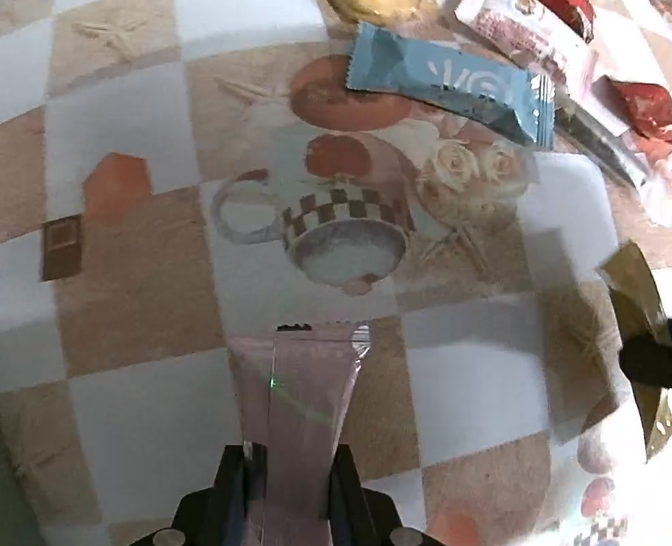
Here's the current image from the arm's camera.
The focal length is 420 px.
- What depth does the camera see the spot at (233,191) at? Reply in plain English.
- The depth is 159 millimetres.
- What depth does the camera see the spot at (168,197) at? Reply in plain English.
- The depth is 153 millimetres.
- What depth does the camera see the spot at (456,379) at? Reply in plain English.
- The depth is 161 millimetres.
